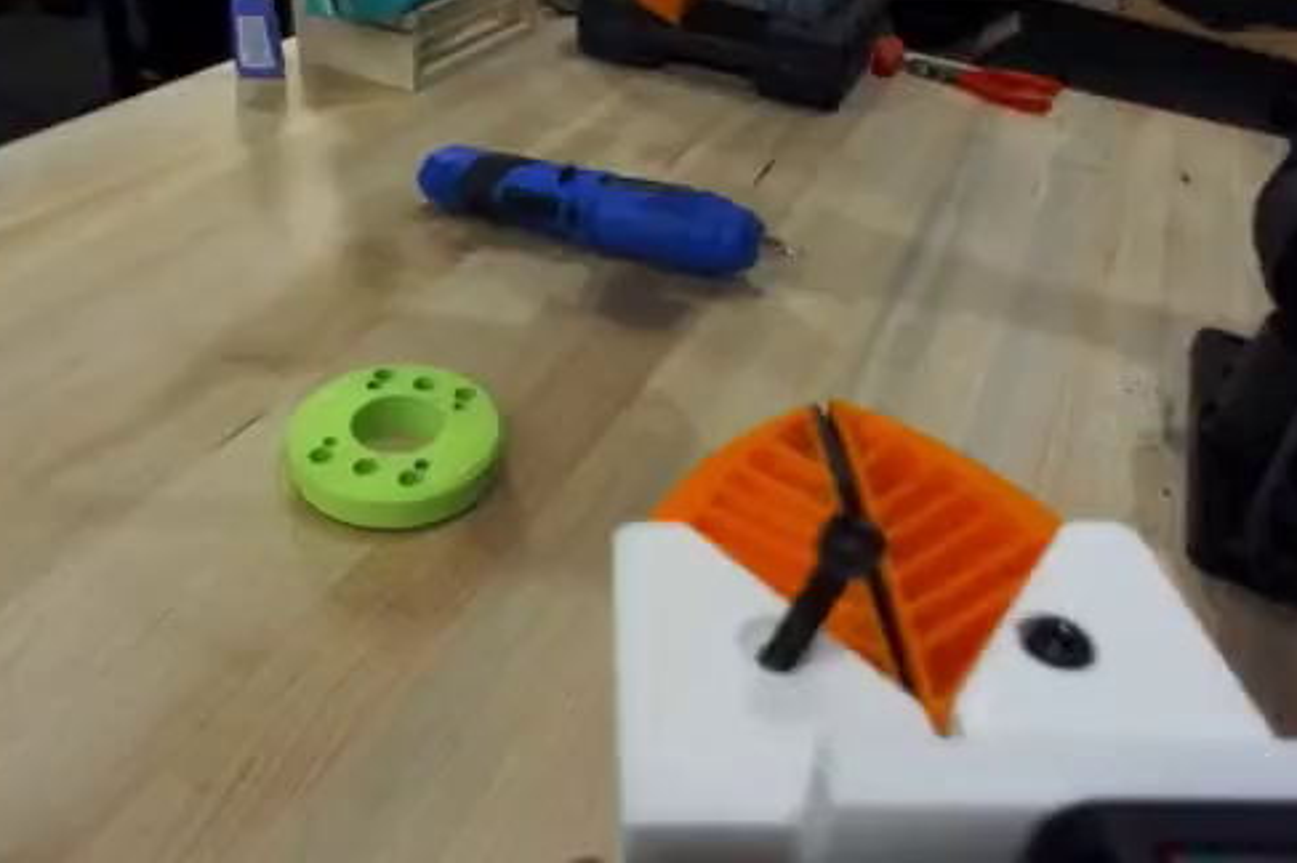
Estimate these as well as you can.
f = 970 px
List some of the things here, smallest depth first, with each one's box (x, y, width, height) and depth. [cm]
1. green plastic disc: [285, 365, 216, 165]; 42.2 cm
2. blue electric screwdriver: [418, 146, 373, 128]; 53.7 cm
3. red handled pliers: [871, 37, 194, 78]; 83.7 cm

